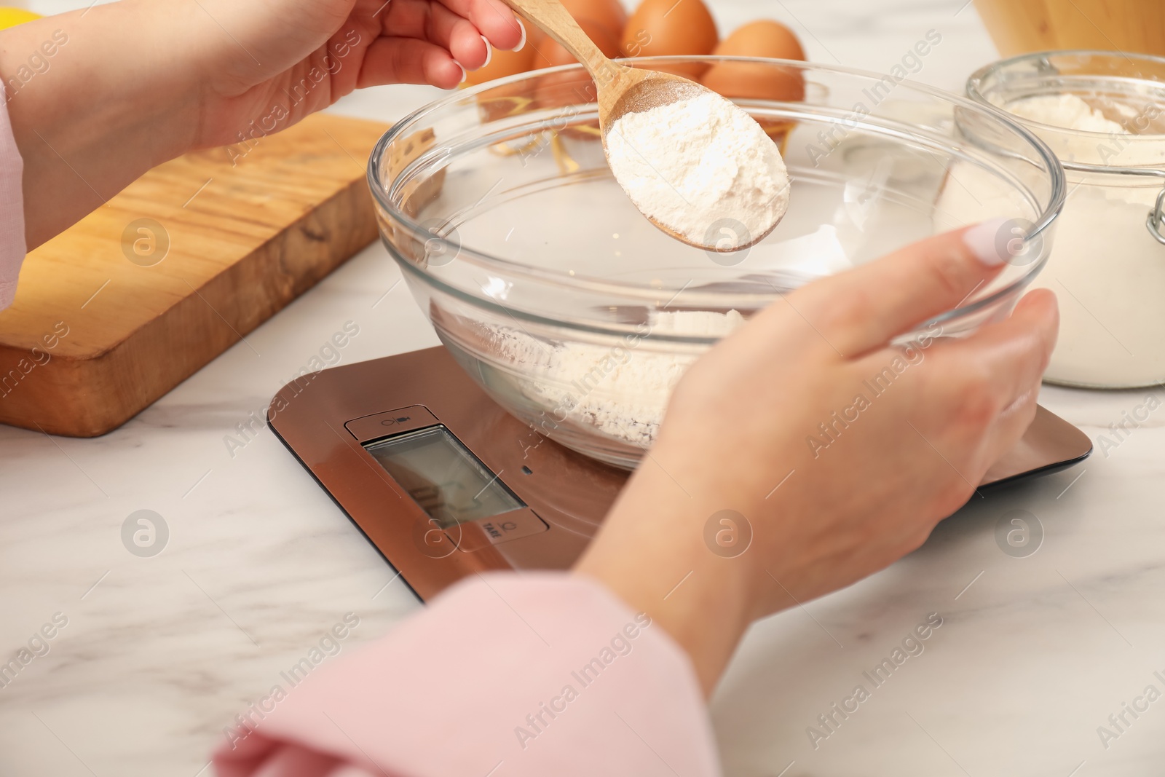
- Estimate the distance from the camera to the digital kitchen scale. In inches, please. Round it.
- 17 in
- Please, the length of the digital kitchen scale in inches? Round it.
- 9 in
